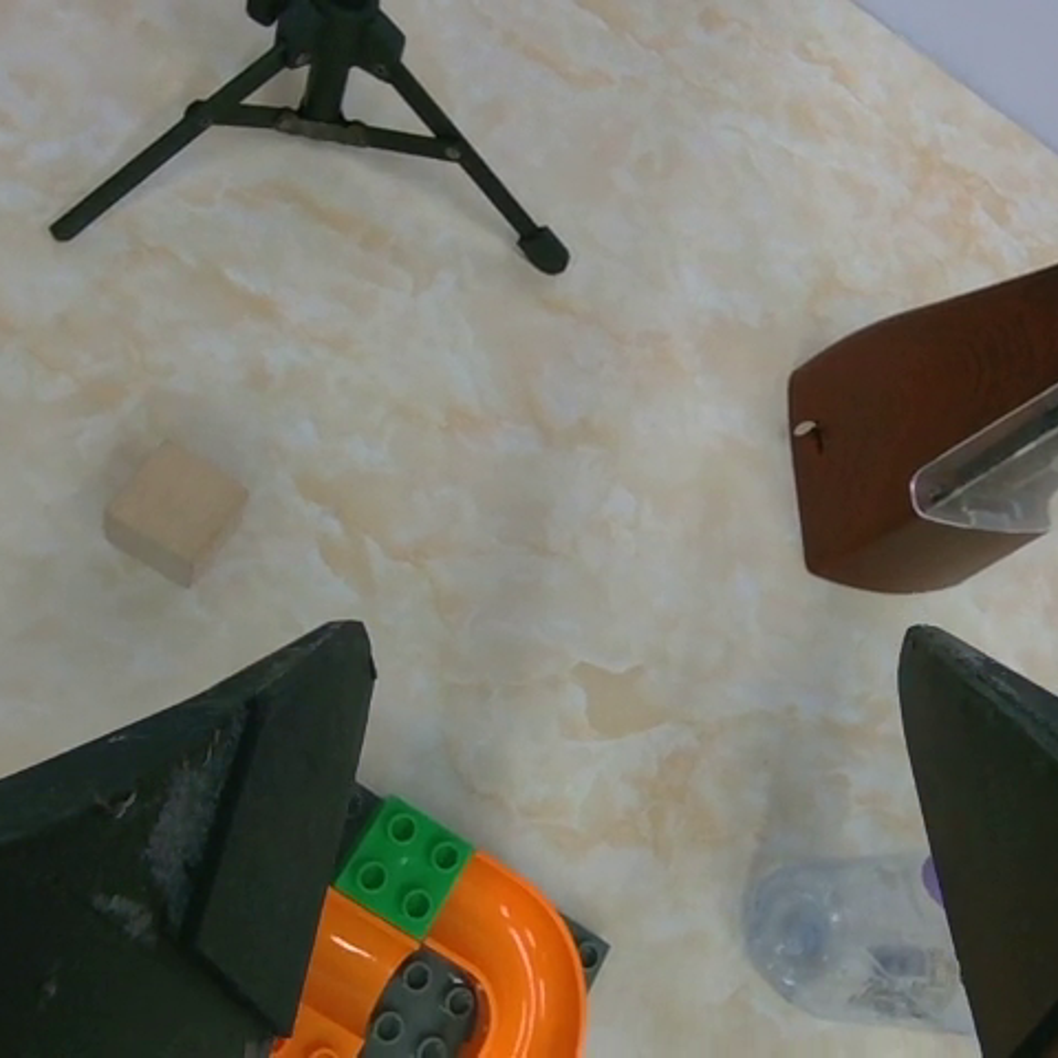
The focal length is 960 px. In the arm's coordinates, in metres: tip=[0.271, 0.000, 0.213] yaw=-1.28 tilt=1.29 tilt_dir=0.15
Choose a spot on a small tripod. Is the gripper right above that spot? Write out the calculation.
Small tripod: at (355, 42)
Where the gripper would land: (367, 791)
Error right in the image ~ -0.045 m
Error up in the image ~ 0.241 m
Image right, in the arm's axes = (cos(yaw), sin(yaw)) = (cos(-1.28), sin(-1.28)) = (0.287, -0.958)
Image up, in the arm's axes = (-sin(yaw), cos(yaw)) = (0.958, 0.287)
Move = error right * image right + error up * image up = -0.045 * (0.287, -0.958) + 0.241 * (0.958, 0.287) = (0.218, 0.112) m
Target = tip + move = (0.271, 0.000) + (0.218, 0.112) = (0.489, 0.112) m
Length of the move = sqrt(0.218**2 + 0.112**2) = 0.245 m
Lined up (within 0.02 m)? 0.245 >= 0.02, so no
